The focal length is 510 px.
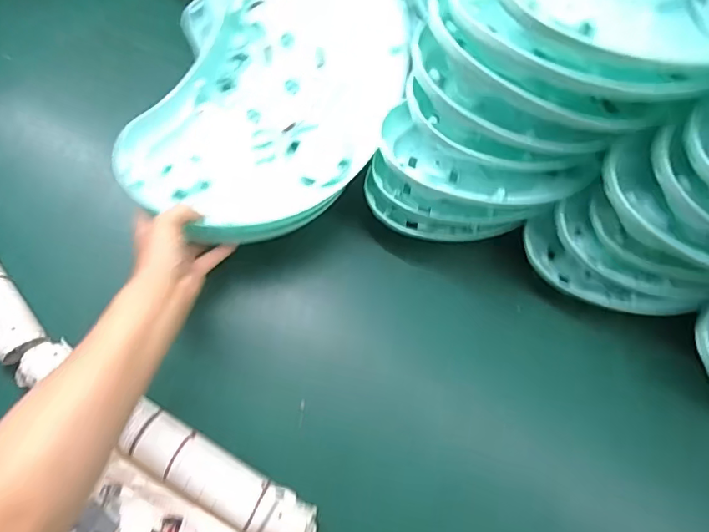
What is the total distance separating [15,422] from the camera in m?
0.320

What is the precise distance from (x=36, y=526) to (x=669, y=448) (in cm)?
59.1

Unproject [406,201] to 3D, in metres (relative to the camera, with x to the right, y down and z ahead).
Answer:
(0.051, -0.067, 0.537)

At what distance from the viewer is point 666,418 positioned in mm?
585

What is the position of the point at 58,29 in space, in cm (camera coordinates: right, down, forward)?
(-39.2, -31.3, 63.1)

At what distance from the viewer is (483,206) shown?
0.518 m

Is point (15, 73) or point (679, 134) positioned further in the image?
point (15, 73)

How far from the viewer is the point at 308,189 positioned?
522 millimetres

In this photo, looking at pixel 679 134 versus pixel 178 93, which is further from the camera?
pixel 178 93

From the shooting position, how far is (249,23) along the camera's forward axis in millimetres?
519

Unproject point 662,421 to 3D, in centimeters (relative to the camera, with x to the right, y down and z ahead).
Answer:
(31.9, 16.1, 58.5)

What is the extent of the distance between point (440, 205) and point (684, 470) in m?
0.372

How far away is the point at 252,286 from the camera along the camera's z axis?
56.0 centimetres

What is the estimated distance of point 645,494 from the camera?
57.0 cm

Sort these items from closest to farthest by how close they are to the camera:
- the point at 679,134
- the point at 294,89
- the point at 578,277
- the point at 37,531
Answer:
the point at 37,531, the point at 679,134, the point at 294,89, the point at 578,277

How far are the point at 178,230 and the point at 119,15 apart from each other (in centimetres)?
40.7

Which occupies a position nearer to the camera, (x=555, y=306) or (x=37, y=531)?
(x=37, y=531)

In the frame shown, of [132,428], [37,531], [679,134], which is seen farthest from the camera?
[132,428]

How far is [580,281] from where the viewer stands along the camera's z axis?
0.569m

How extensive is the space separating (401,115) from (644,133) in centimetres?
19.2

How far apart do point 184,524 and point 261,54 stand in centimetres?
45.8

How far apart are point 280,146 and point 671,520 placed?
546 millimetres

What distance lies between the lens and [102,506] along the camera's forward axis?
466 millimetres
